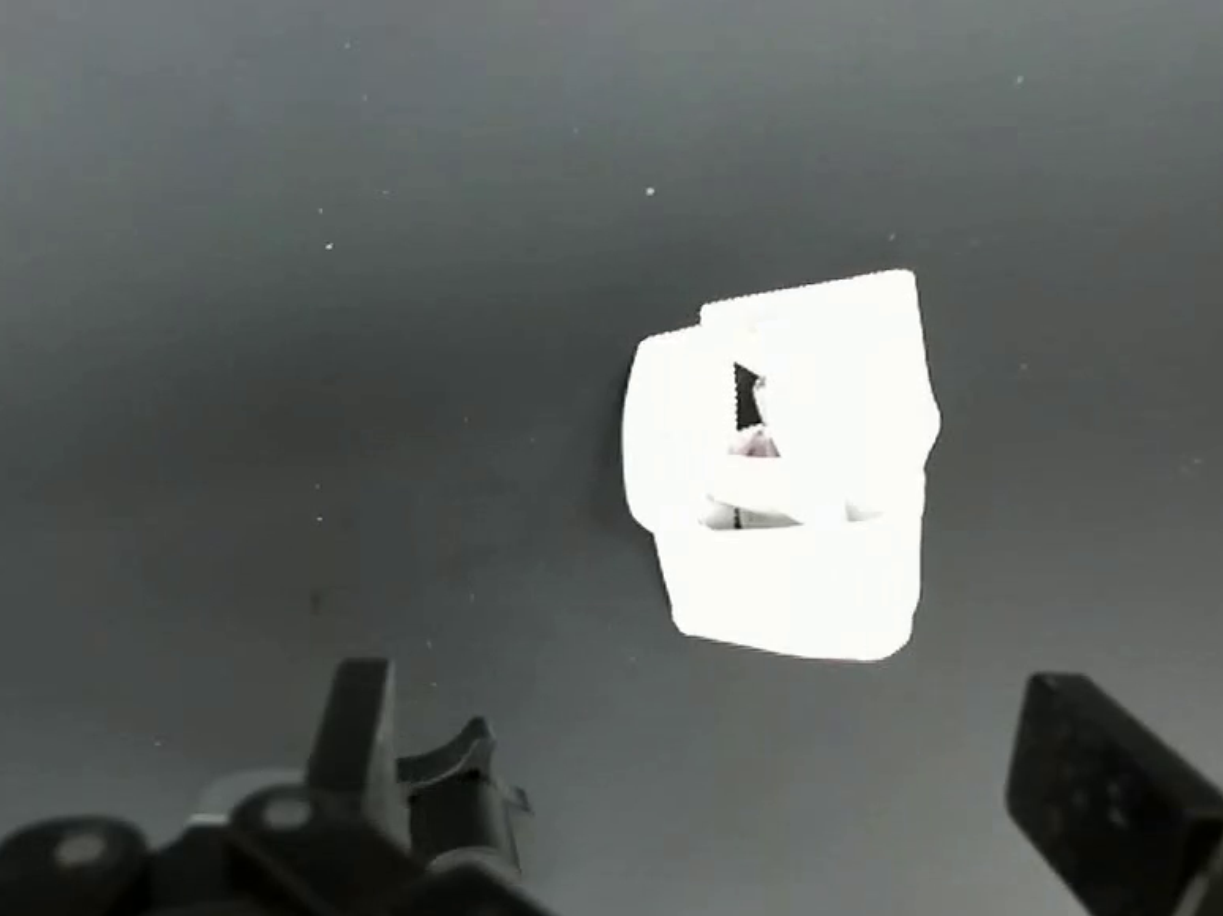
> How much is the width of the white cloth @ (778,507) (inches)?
5.1 inches
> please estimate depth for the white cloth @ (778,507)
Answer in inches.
18.4 inches
